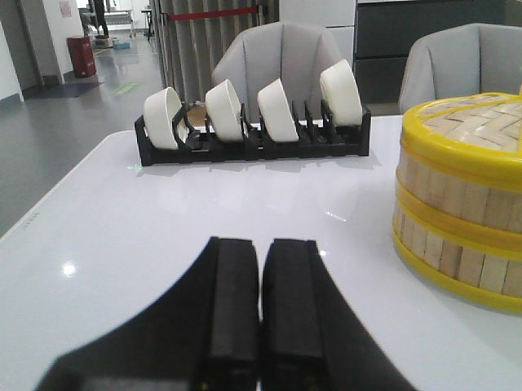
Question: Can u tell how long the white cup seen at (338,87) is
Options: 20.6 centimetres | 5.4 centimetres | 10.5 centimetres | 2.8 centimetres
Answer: 10.5 centimetres

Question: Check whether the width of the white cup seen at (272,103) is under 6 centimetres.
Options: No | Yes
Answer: Yes

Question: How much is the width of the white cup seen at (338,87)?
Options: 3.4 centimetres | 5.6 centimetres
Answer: 5.6 centimetres

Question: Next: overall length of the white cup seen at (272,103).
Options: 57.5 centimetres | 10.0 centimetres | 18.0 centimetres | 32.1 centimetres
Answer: 10.0 centimetres

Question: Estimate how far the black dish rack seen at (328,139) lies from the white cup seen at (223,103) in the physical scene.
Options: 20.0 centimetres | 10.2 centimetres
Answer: 20.0 centimetres

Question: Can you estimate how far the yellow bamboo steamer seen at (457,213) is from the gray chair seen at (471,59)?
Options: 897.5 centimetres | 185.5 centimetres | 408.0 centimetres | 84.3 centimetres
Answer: 84.3 centimetres

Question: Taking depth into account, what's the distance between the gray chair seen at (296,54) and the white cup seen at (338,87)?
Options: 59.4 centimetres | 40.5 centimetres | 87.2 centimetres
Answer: 87.2 centimetres

